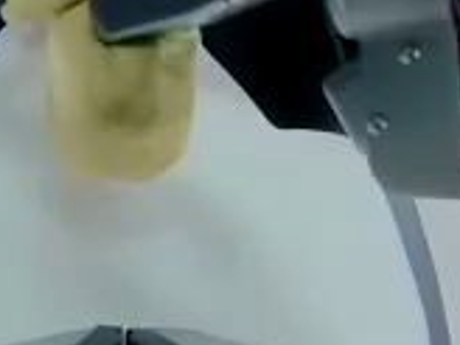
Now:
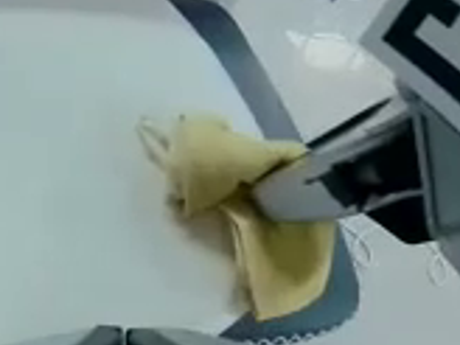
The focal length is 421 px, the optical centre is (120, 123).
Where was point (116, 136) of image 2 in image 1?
[275, 313]
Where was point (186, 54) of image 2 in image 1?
[358, 198]
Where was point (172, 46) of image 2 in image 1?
[344, 181]
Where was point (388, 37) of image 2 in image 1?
moved
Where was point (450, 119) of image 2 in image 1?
moved
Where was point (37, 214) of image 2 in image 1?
out of view
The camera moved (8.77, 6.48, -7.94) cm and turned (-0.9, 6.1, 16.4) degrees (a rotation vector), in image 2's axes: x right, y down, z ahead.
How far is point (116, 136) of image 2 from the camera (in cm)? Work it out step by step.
Match in image 1: (275, 313)
Lens distortion: too large to triangulate
Depth by eye ≈ 29.7 cm
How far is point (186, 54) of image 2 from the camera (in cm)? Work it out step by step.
Match in image 1: (358, 198)
Lens distortion: too large to triangulate
Depth by eye ≈ 37.3 cm
